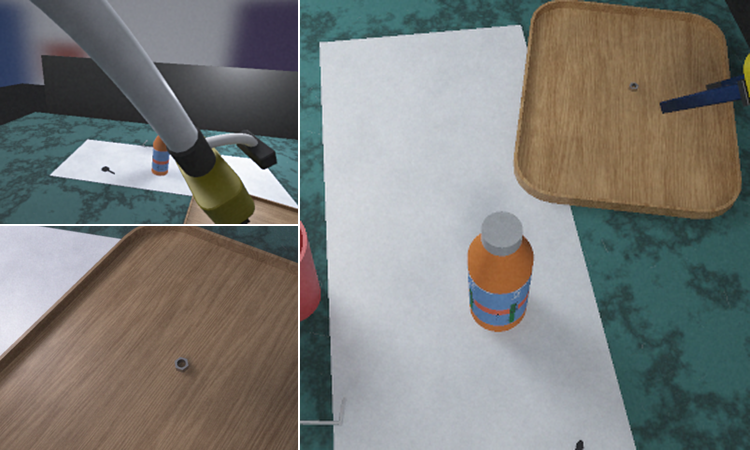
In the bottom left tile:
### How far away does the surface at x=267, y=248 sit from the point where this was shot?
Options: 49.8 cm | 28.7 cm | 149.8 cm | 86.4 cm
28.7 cm

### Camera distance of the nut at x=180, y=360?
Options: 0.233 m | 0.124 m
0.233 m

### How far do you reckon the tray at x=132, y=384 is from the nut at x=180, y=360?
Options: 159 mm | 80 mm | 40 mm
40 mm

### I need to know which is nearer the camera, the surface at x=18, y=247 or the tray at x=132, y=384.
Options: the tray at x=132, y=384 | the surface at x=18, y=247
the tray at x=132, y=384

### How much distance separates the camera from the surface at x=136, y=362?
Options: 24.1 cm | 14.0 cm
24.1 cm

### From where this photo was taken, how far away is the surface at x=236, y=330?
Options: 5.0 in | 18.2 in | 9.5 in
9.5 in

